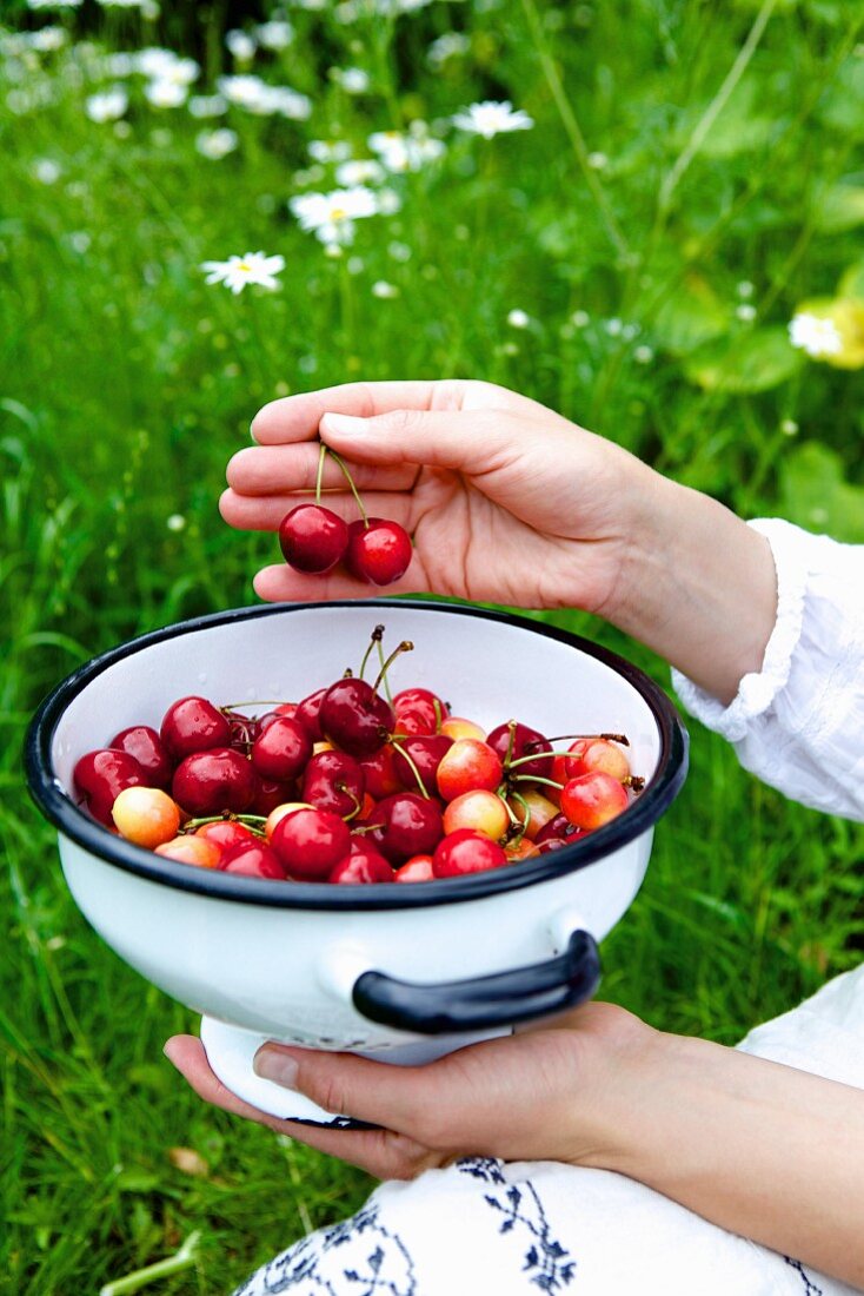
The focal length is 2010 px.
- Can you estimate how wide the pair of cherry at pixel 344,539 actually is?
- 45 millimetres
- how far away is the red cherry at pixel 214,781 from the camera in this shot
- 632 millimetres, roughly.
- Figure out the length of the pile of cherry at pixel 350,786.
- It's 180 millimetres long.
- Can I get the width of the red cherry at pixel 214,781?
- I'd say 26 millimetres.
